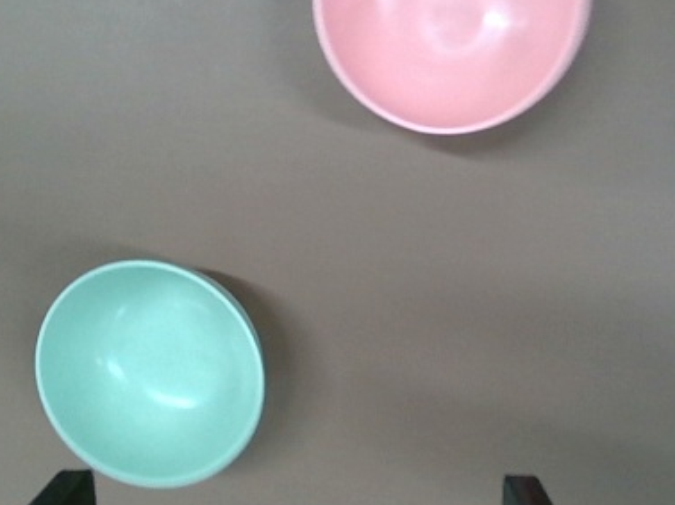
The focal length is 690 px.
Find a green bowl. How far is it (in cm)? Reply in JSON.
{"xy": [150, 359], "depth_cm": 44.9}
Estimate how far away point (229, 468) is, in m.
0.462
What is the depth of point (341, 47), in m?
0.368
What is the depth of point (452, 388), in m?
0.435
